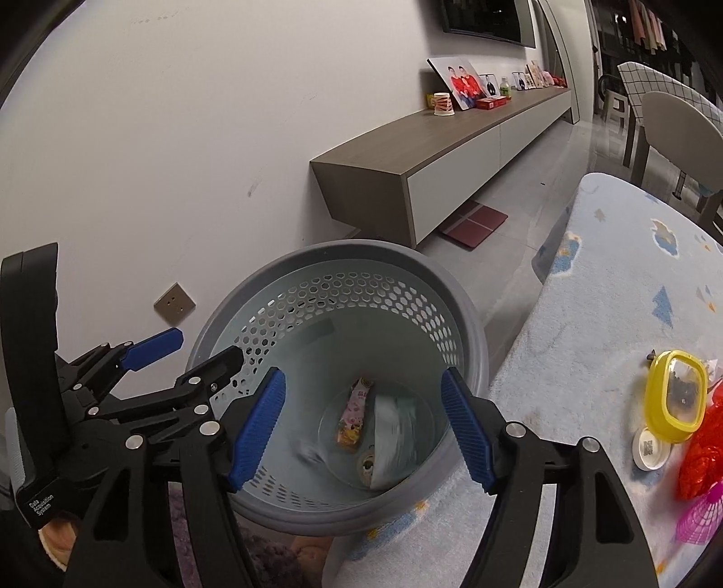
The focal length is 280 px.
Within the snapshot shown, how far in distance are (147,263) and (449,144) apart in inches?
30.76

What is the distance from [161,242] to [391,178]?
0.535m

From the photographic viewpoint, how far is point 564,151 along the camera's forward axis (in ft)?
4.182

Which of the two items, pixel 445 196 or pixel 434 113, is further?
pixel 434 113

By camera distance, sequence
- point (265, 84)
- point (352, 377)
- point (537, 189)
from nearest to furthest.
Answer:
point (352, 377)
point (265, 84)
point (537, 189)

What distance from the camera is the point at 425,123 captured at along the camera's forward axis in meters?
0.722

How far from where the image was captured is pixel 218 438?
68mm

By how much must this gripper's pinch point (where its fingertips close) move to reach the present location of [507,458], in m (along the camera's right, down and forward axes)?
(0.042, 0.008, -0.064)

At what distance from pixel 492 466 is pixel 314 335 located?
1.034ft

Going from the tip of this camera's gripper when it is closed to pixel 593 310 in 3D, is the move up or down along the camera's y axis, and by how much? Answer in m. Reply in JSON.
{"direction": "up", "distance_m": 0.036}

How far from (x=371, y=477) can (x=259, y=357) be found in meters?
0.217

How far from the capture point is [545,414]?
15.0 cm

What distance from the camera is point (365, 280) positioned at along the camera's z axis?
0.979 ft

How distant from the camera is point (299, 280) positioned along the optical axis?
30.6 centimetres

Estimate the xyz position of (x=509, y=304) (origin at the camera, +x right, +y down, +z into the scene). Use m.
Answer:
(0.417, -0.013, 0.714)

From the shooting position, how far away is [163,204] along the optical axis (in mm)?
469

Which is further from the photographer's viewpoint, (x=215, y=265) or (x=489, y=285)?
(x=489, y=285)

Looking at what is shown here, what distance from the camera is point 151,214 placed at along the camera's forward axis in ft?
1.501

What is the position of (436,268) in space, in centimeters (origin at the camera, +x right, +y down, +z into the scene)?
(6.2, -3.4, 22.5)

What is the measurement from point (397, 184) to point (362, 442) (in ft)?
1.586

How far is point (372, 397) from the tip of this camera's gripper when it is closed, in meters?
0.302

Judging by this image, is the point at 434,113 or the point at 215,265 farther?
the point at 434,113

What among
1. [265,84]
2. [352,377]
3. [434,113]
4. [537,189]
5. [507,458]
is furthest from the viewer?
[537,189]

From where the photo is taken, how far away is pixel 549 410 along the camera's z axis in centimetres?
15.1

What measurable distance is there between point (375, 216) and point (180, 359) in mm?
661

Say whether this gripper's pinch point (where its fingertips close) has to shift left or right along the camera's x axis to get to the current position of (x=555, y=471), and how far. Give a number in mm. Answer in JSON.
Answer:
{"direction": "right", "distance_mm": 58}

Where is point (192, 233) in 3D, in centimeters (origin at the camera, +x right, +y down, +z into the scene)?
(-40.2, -17.9, 55.1)
